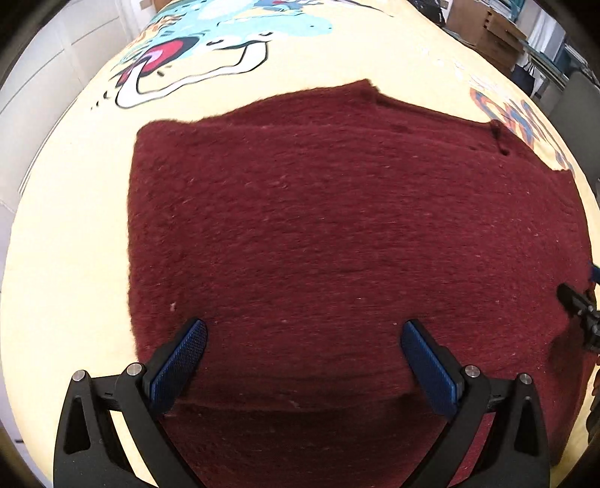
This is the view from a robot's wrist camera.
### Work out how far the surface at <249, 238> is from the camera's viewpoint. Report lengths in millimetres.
124

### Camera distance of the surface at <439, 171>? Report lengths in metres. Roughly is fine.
0.14

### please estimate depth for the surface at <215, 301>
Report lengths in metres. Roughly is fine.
0.12

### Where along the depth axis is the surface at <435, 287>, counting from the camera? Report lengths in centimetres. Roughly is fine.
12

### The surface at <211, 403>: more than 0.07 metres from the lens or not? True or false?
true

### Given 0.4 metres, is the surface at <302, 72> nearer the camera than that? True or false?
true

